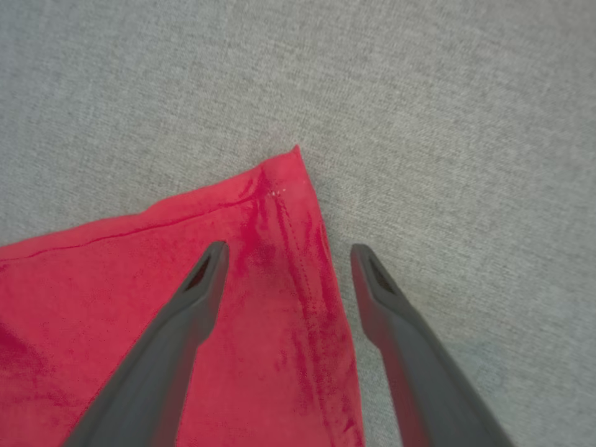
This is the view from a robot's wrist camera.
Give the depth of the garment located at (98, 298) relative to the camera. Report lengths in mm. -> Roughly 140 mm
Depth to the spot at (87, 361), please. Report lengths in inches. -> Roughly 5.6 in
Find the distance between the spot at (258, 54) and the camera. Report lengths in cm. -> Roughly 13.0 cm
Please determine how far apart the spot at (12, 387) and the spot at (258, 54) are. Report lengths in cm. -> Roughly 21.0 cm
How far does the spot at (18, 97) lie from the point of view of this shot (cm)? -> Roughly 13.8 cm
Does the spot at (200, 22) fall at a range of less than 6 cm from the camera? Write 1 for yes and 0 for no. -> 0
